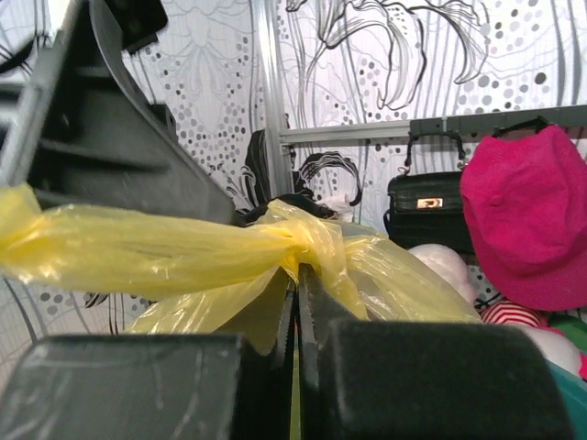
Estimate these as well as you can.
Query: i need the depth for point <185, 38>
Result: approximately 72.5 cm
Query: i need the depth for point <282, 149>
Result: approximately 90.9 cm
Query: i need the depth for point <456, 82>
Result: approximately 62.2 cm
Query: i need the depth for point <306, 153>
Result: approximately 89.4 cm
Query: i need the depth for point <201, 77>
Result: approximately 76.5 cm
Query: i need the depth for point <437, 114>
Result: approximately 65.5 cm
